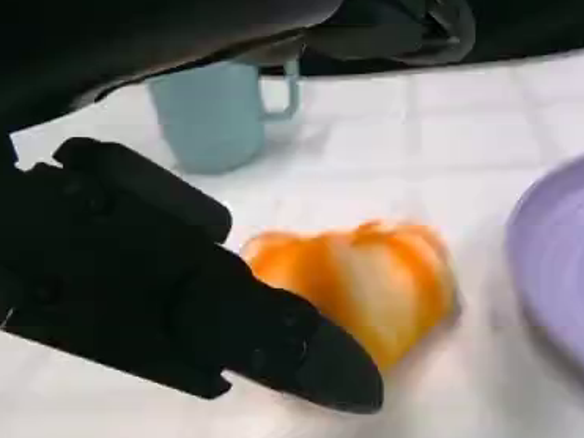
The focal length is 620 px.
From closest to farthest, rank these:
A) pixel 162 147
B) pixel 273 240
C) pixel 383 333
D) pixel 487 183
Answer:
pixel 383 333
pixel 273 240
pixel 487 183
pixel 162 147

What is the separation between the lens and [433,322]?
26.9cm

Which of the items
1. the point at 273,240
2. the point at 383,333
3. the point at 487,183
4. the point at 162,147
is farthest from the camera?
the point at 162,147

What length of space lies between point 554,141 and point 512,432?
235mm

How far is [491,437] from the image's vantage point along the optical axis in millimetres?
227

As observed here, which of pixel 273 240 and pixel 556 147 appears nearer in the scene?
pixel 273 240

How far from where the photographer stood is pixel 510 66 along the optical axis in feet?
1.69

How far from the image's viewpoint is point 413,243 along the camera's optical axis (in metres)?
0.27

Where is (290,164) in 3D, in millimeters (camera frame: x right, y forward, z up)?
(-1, 427, 38)

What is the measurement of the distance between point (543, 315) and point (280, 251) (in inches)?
4.44

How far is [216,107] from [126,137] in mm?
143

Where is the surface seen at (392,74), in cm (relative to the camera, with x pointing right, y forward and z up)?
(8.9, 53.9, 12.8)

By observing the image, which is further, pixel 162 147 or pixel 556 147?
pixel 162 147

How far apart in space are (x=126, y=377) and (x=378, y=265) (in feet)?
0.40

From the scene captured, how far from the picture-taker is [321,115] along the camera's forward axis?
488mm

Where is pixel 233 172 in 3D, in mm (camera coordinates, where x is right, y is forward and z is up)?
(-39, 431, 32)

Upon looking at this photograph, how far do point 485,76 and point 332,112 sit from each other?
137 mm

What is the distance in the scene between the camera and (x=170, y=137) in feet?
1.36

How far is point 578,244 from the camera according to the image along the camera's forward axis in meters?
0.30

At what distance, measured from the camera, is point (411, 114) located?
0.47 metres

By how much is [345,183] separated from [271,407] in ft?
0.57

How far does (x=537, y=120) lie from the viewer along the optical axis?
1.394ft

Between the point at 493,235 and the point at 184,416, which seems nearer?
the point at 184,416
